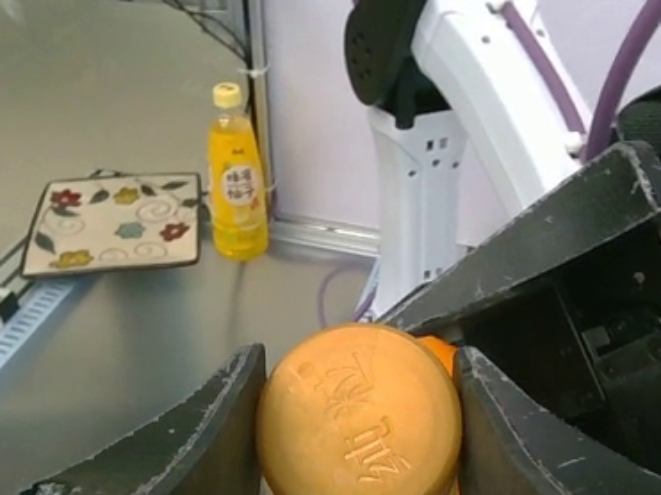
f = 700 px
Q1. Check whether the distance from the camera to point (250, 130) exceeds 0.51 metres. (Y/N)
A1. Y

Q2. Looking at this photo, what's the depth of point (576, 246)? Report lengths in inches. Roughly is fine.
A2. 7 inches

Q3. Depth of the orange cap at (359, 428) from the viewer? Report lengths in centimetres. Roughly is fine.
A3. 12 centimetres

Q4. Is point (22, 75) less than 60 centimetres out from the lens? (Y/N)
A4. N

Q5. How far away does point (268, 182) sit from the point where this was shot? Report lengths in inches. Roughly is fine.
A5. 36 inches

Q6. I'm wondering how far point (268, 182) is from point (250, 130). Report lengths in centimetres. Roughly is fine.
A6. 11 centimetres

